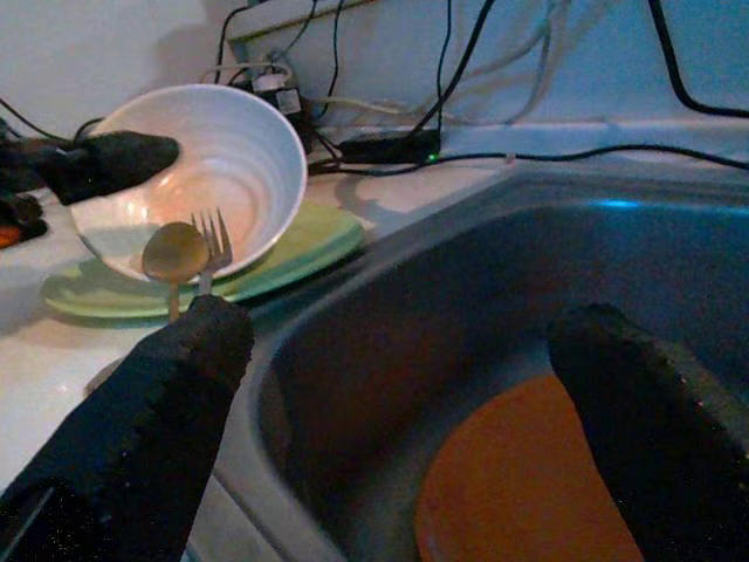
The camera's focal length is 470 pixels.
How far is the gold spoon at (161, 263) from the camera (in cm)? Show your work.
Real span: about 3.5 cm
Endpoints: (143, 254), (191, 278)
Apparent span = sqrt((191 - 143)^2 + (278 - 254)^2) = 54 px
Distance from the camera = focal length * real span / apparent span = 470 * 3.5 / 54 = 30.5 cm
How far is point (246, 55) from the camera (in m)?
0.865
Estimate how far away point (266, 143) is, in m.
0.372
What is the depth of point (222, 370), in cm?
8.6
